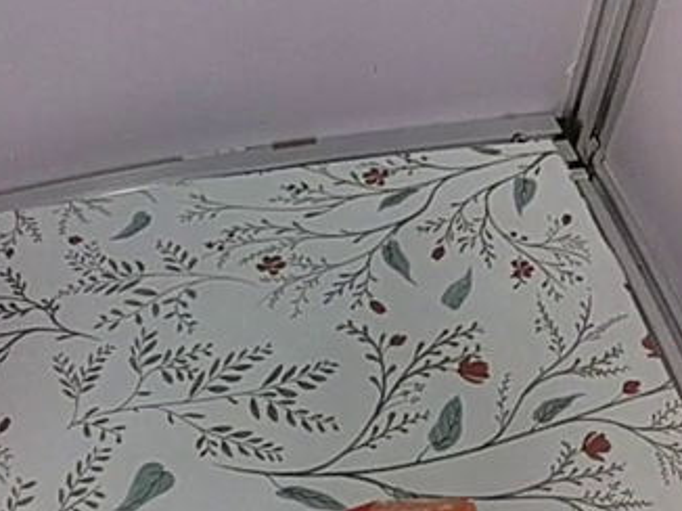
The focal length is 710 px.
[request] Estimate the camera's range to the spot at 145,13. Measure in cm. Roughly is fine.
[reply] About 39 centimeters from the camera.
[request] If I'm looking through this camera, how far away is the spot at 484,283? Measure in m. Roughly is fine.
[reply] It's roughly 0.39 meters from the lens.
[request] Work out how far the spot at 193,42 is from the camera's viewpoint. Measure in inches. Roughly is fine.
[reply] Approximately 16 inches.
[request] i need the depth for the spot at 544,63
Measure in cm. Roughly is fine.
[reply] 48 centimeters or so.
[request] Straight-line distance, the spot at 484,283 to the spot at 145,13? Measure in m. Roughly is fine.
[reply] 0.25 meters
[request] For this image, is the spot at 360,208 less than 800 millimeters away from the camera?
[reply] yes
